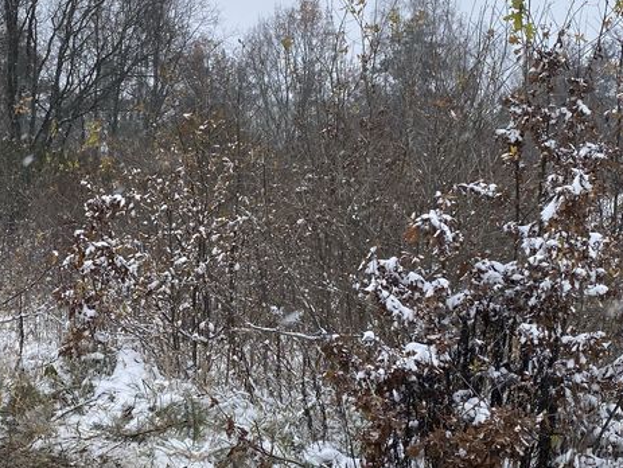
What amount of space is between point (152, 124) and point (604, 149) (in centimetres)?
1115

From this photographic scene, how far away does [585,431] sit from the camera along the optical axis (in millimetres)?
5108

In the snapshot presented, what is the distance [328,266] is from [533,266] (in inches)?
91.0

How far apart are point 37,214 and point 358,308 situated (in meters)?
7.80

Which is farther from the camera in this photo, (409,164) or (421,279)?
(409,164)

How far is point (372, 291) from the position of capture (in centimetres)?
500

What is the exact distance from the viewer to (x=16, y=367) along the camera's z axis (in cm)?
887

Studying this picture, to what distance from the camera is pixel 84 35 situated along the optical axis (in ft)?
90.3

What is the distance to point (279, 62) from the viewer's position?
10055mm

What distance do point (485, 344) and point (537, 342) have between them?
0.37 meters

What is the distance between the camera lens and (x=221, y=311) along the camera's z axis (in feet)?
29.2

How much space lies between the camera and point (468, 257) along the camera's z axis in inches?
226

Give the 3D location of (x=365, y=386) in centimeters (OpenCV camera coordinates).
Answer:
(31, 89, 513)

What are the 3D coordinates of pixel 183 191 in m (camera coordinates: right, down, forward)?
(-1.42, -0.47, 9.63)

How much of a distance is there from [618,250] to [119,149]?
919cm

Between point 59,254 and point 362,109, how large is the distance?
3.97 metres

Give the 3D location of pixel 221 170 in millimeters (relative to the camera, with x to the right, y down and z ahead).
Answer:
(-1019, -716, 9786)

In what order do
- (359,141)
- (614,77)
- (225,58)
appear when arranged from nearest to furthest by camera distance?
1. (614,77)
2. (359,141)
3. (225,58)

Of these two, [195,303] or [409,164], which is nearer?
[409,164]

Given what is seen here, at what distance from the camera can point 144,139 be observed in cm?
1370

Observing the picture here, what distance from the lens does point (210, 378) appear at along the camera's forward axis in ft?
27.0

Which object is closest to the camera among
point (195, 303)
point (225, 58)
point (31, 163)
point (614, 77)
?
point (614, 77)

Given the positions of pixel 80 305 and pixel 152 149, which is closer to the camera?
pixel 80 305
